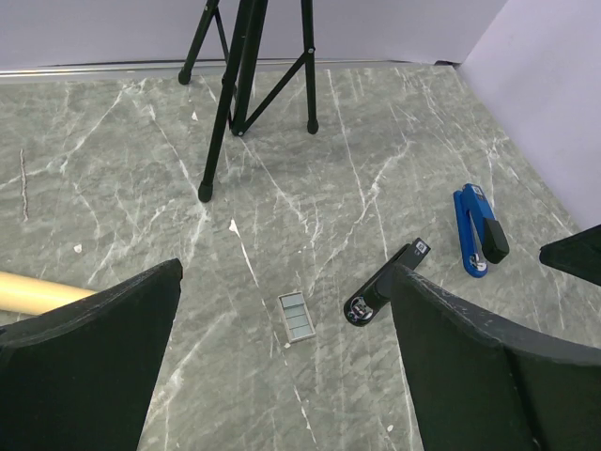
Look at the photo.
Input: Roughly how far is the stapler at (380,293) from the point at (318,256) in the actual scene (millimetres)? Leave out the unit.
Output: 112
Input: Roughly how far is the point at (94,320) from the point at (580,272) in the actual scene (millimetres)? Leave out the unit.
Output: 299
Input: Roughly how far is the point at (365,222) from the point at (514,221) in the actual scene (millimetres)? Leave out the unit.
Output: 282
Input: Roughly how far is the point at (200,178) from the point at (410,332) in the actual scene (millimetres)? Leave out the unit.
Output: 425
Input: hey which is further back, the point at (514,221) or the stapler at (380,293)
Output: point at (514,221)
